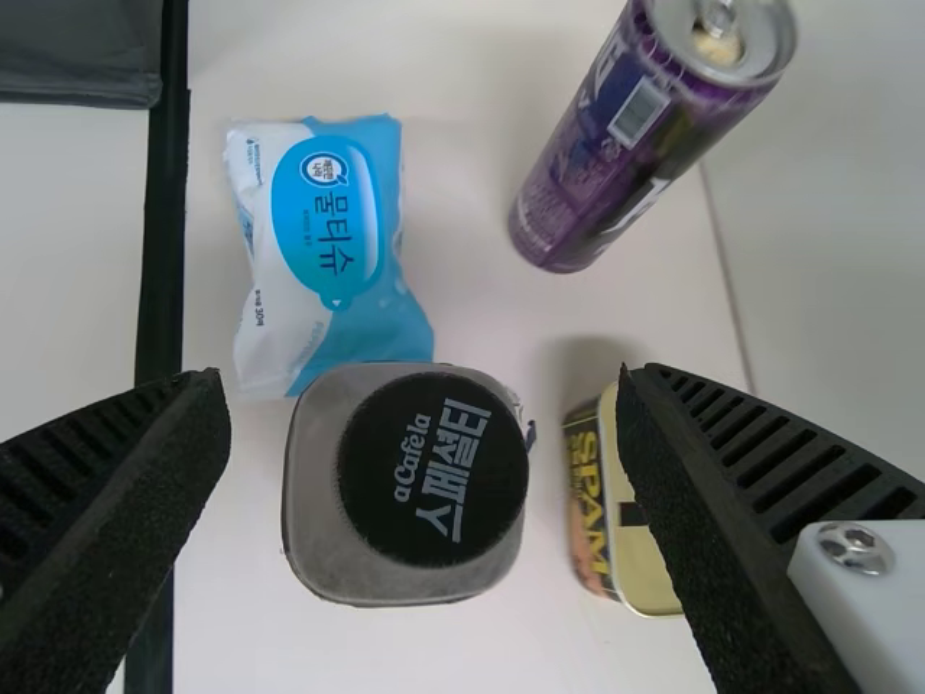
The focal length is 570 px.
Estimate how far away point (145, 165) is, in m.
0.28
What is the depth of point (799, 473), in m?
0.08
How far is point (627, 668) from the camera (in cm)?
27.2
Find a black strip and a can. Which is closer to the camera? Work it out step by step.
Black strip: at (159, 346), depth ≈ 26.4 cm
Can: at (682, 68), depth ≈ 17.9 cm
Depths: 17.9 < 26.4
Answer: can
